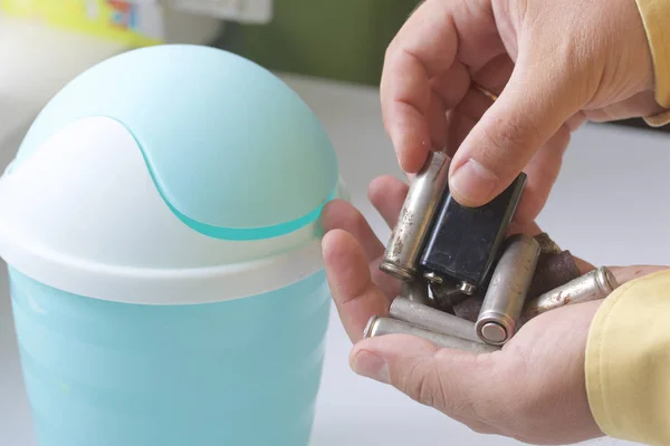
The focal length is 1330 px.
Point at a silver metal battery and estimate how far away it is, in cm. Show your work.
Position in the image: (423, 333)
Endpoints: (367, 323), (497, 350)
Size in the image = √((497 - 367)² + (350 - 323)²) = 133 px
Physical size ≈ 4.8 cm
Distance = focal length · physical size / size in the image = 1330 · 4.8 / 133 = 48.0 cm
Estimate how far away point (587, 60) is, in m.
0.477
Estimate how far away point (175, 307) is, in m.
0.475
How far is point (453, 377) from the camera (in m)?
0.454
